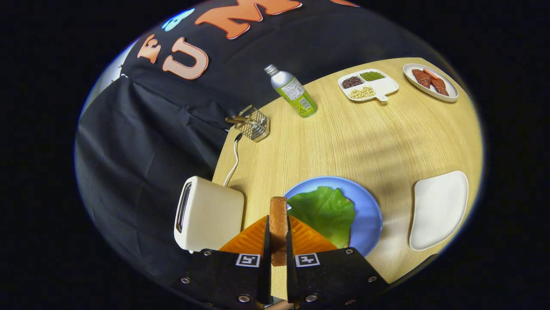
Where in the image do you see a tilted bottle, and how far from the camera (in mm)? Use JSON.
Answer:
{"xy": [293, 91], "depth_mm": 309}

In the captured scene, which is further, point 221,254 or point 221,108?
point 221,108

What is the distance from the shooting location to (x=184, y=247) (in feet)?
0.62

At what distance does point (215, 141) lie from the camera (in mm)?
986

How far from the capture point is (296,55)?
1.371 feet

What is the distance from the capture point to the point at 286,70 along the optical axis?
505 mm

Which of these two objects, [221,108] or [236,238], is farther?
[221,108]

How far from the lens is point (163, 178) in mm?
634

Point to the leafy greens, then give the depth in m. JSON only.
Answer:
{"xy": [324, 209], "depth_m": 0.208}

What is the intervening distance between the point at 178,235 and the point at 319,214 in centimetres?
32.5

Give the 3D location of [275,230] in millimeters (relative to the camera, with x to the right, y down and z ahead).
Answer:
(-3, 68, 106)

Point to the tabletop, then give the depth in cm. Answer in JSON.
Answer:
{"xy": [343, 141], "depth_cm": 27.8}

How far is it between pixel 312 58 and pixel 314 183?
558 millimetres

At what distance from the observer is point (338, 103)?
33.9cm

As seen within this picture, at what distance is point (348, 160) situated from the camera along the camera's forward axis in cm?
25.2

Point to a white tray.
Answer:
(438, 209)

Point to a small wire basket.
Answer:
(255, 124)

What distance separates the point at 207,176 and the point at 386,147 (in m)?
1.01

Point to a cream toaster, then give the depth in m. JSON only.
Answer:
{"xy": [209, 219], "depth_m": 0.266}

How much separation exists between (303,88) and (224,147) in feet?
1.80

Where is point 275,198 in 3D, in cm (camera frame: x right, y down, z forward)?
(-0.4, 4.2, 13.3)

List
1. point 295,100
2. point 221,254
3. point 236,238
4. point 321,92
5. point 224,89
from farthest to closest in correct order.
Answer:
point 224,89 → point 321,92 → point 295,100 → point 236,238 → point 221,254

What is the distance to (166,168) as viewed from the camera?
0.67 m
